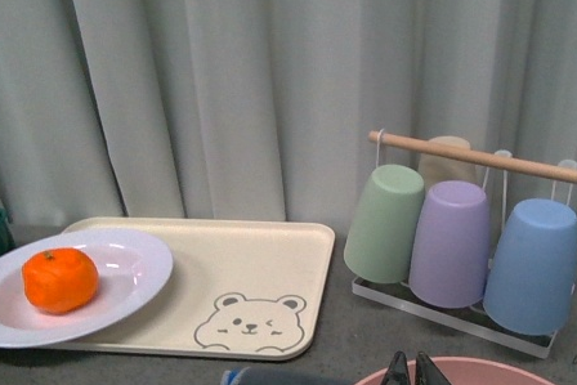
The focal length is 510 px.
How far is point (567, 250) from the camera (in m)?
0.430
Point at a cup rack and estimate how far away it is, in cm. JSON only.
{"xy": [473, 321], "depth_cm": 54.1}
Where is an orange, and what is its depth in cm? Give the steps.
Pixel: (61, 276)
Opposite edges: (55, 248), (66, 312)
Span in pixels = sqrt((66 - 55)**2 + (312 - 248)**2) = 65 px
Physical span ~ 7.2 cm
Distance = focal length * physical span / span in pixels = 510 * 7.2 / 65 = 56.5 cm
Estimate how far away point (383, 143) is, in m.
0.574
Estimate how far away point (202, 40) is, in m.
0.578
